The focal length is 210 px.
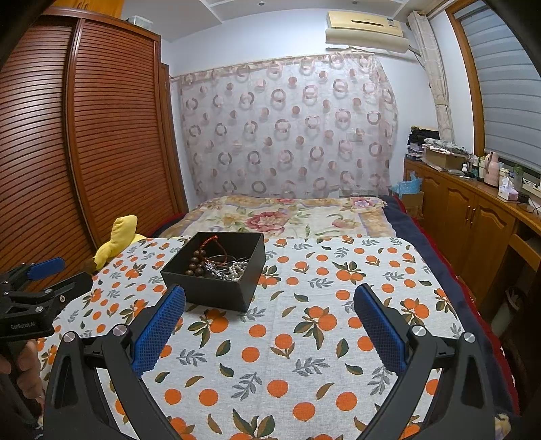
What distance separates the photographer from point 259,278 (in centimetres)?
33.0

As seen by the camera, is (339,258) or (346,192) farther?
(346,192)

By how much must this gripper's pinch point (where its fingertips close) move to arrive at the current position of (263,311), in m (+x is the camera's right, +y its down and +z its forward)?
(-0.009, 0.075, 0.137)

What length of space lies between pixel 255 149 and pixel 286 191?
549mm

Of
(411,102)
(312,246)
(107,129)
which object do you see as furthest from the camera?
(411,102)

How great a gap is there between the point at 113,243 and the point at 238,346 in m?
0.598

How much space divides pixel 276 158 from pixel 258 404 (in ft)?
6.929

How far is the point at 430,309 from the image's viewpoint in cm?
21.0

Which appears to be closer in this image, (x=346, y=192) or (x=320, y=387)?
(x=320, y=387)

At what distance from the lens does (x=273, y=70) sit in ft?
5.446

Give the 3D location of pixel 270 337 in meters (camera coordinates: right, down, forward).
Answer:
(0.001, 0.131, 0.226)

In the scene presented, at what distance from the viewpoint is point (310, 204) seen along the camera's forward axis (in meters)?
1.386

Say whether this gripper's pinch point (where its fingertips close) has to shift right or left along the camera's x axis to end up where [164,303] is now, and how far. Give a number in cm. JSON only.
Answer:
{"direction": "left", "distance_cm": 5.1}

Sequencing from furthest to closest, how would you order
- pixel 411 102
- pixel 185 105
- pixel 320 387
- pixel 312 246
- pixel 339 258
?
pixel 185 105 > pixel 411 102 > pixel 312 246 > pixel 339 258 > pixel 320 387

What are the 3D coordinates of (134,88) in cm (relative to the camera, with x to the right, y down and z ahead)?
(-79.1, -82.2, 81.9)

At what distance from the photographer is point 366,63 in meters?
1.431

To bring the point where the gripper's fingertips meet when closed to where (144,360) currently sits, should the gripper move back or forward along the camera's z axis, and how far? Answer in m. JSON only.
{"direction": "back", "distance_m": 0.071}

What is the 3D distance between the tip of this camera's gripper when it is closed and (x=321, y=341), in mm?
140

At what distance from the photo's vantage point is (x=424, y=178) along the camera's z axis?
57.26 inches

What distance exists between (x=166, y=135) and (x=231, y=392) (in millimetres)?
1459

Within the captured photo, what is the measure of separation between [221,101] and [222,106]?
0.055 metres

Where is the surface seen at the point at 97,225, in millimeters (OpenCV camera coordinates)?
(-784, -15, 716)

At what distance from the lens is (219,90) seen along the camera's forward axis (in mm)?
1813

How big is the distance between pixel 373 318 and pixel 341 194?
2190mm

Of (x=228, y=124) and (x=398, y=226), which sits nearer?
(x=398, y=226)

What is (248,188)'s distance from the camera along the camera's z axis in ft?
7.351

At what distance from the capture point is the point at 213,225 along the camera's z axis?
118.7 cm
